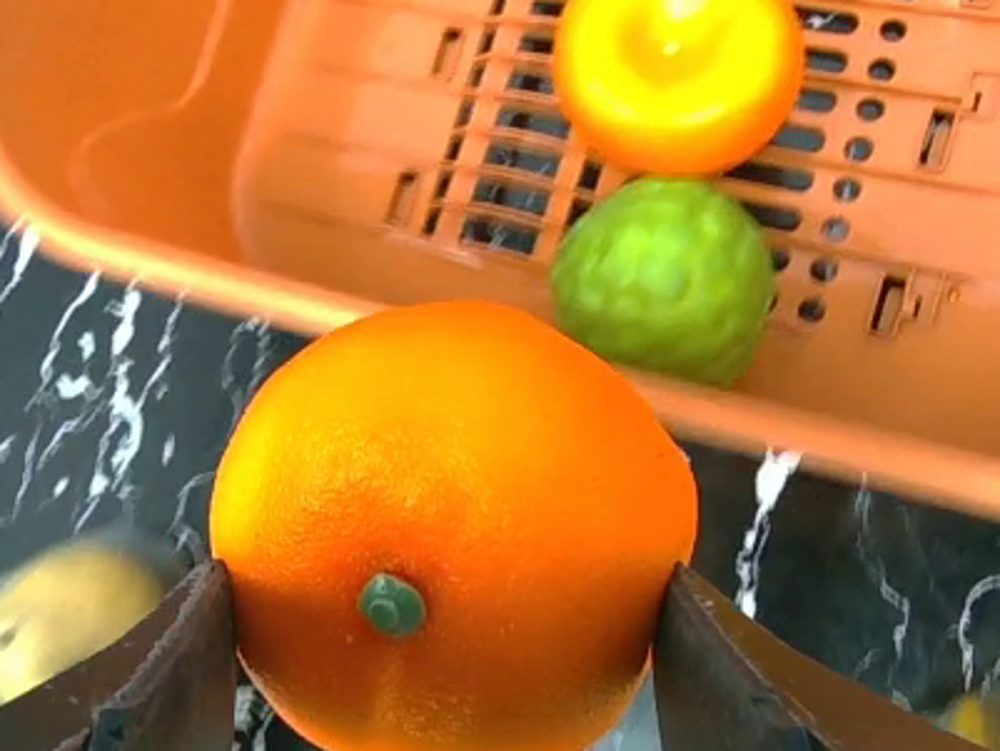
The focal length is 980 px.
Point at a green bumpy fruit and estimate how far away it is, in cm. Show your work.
Location: (662, 278)
Edges: (558, 248), (771, 301)
Size in pixels = √((771 − 558)² + (301 − 248)²) = 219 px
Physical size ≈ 7.1 cm
Distance = focal length × physical size / size in pixels = 980 × 7.1 / 219 = 31.8 cm
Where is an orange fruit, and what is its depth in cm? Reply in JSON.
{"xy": [455, 532], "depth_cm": 12.9}
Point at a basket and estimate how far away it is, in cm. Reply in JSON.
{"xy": [280, 128], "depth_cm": 42.0}
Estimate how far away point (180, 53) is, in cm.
37.2
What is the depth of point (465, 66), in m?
0.403
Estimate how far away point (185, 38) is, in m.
0.372
